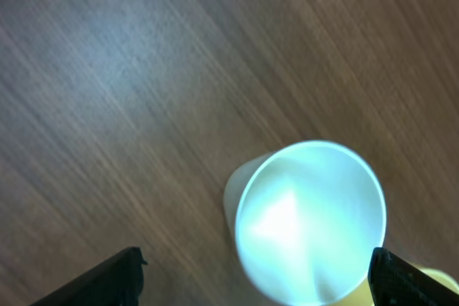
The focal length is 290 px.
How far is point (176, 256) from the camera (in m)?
0.195
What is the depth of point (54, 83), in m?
0.172
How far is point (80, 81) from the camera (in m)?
0.176
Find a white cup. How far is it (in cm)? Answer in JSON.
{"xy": [329, 200], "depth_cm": 16.5}
